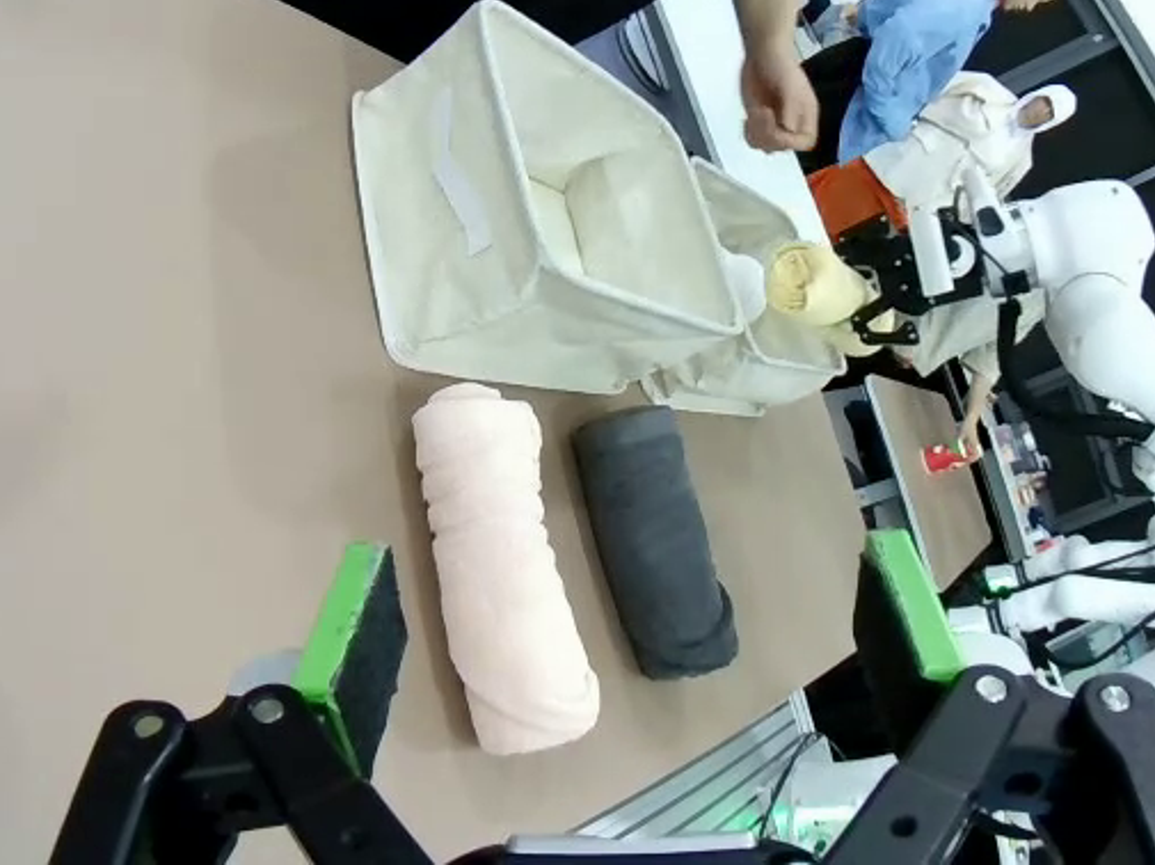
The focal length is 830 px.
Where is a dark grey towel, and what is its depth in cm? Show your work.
Location: (673, 602)
Opposite edges: (615, 414), (694, 674)
Apparent span = √((694 - 615)² + (674 - 414)²) = 272 px
True span ≈ 19.9 cm
Distance = focal length × true span / apparent span = 830 × 19.9 / 272 = 60.7 cm
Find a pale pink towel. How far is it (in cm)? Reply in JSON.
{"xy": [515, 648], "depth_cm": 41.7}
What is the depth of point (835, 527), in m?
1.08
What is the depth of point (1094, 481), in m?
3.97
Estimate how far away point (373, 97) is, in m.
0.57
